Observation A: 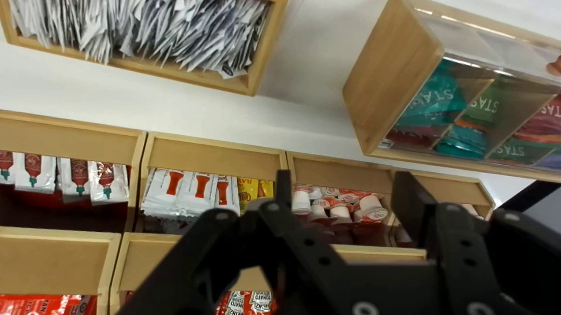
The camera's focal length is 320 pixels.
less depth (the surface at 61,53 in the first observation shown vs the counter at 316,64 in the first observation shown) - The surface at 61,53 in the first observation shown.
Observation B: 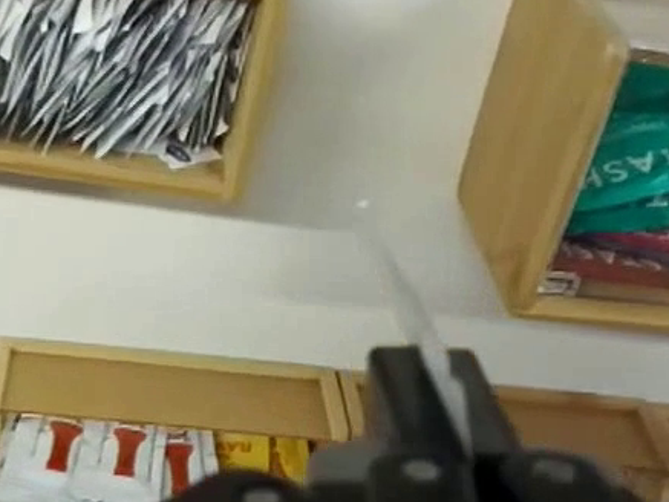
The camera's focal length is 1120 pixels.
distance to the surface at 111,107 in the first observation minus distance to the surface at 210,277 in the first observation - 23.9 cm.
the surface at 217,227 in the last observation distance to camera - 49.7 cm.
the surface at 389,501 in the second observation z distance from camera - 12.3 cm.
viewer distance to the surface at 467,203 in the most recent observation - 48.4 cm.
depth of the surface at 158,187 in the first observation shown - 32.9 cm.
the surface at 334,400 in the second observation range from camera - 53.0 cm.
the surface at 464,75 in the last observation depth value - 47.5 cm.
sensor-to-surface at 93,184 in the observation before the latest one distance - 34.4 cm.
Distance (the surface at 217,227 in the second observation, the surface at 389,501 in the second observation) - 38.0 cm.
